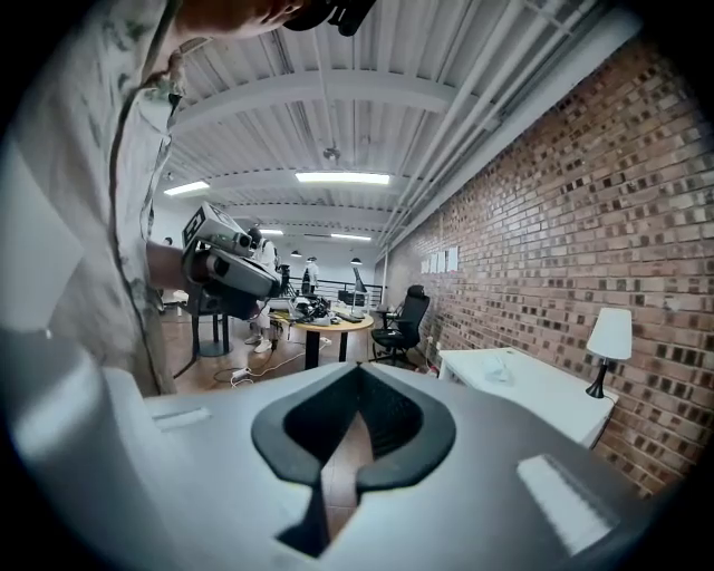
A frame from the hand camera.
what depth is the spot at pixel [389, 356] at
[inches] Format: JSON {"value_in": 83.2}
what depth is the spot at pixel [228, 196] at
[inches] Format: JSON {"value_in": 137.3}
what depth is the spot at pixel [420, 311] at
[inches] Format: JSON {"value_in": 80.2}
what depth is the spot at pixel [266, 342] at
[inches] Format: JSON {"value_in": 85.1}
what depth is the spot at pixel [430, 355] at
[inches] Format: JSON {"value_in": 85.5}
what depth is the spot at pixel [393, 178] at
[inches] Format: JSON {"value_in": 100.7}
